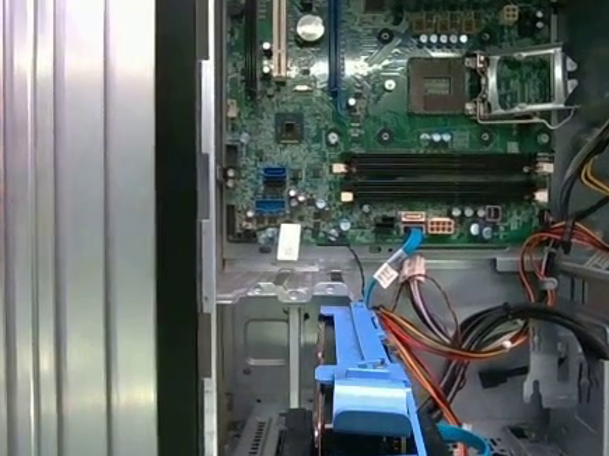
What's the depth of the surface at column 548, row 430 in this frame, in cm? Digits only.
41.6

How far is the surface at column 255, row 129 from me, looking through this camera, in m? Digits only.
0.409

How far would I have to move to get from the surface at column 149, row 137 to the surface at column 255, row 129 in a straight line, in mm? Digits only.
87

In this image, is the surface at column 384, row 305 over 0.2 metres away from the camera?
yes

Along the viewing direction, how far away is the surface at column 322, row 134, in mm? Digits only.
408

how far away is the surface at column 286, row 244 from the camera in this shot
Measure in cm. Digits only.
35.4

